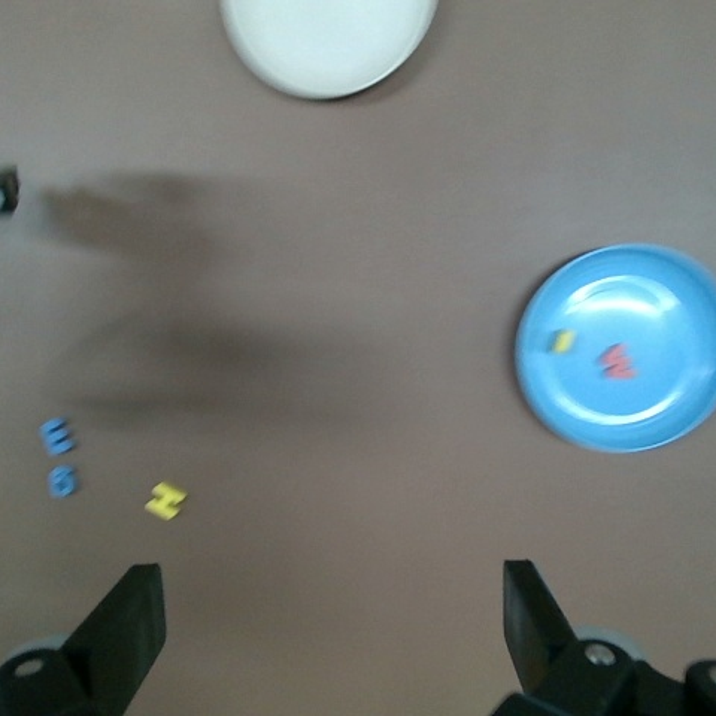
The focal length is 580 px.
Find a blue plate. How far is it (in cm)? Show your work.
Location: (630, 336)
Opposite edges: (627, 245), (627, 451)
Apparent size = 451 - 245 = 206 px
Real size ≈ 19.7 cm
Distance from the camera = focal length × real size / apparent size = 580 × 19.7 / 206 = 55.5 cm
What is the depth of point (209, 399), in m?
0.62
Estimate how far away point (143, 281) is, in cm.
61.0
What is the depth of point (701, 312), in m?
0.54
